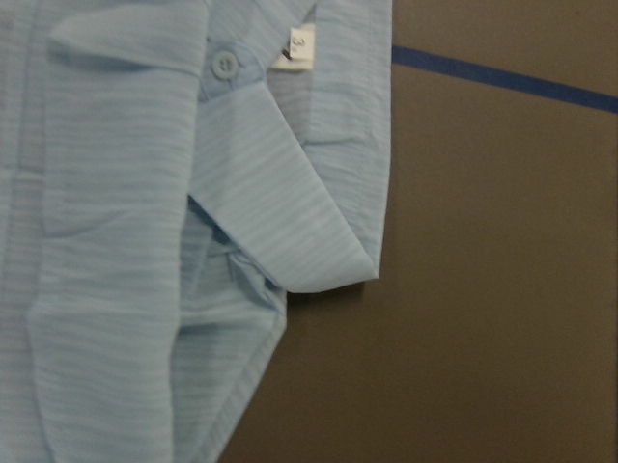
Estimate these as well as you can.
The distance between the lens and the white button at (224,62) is 20.7 centimeters.
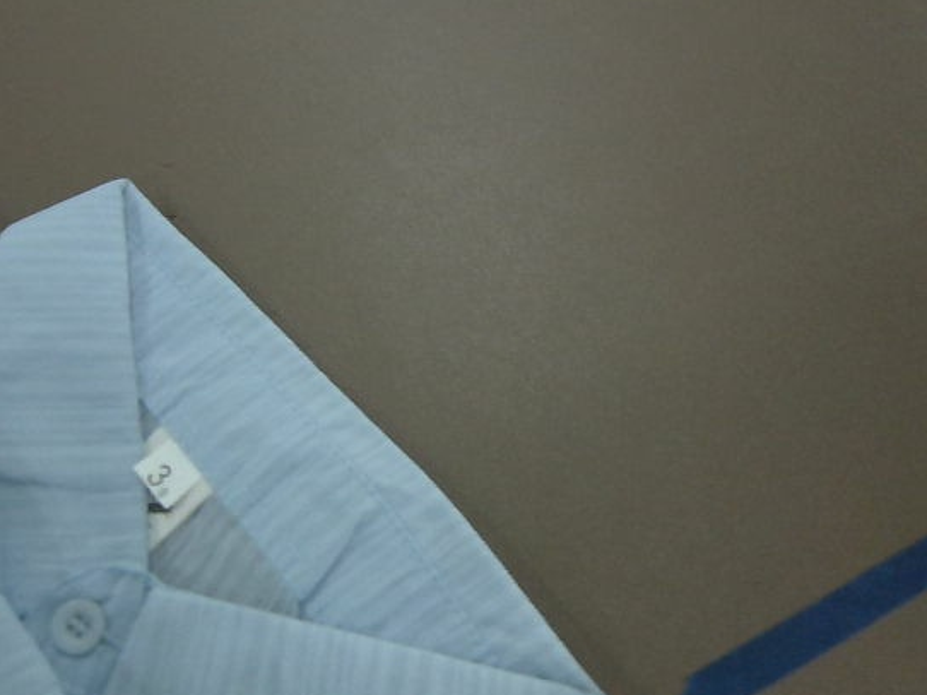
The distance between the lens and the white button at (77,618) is 18.4 centimeters.
